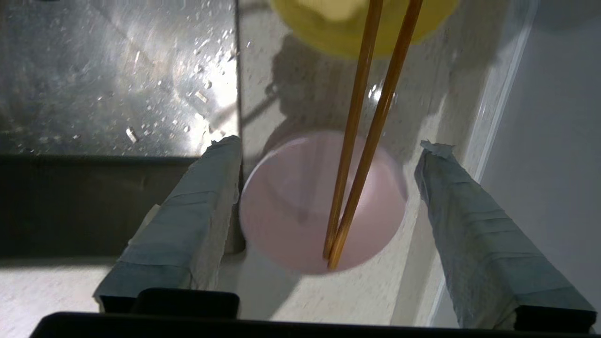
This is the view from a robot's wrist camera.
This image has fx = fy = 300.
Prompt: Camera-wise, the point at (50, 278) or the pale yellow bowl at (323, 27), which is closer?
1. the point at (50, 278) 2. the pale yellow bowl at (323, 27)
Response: 2

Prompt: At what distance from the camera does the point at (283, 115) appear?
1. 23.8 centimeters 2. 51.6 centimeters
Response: 1

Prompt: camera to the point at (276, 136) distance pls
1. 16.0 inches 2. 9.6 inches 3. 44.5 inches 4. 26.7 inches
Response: 2

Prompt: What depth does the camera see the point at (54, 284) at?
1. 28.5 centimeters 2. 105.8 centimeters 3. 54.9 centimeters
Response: 1

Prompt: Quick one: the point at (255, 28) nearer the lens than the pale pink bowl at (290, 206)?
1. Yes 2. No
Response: 1

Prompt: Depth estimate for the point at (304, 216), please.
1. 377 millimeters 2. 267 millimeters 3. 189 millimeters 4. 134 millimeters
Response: 2

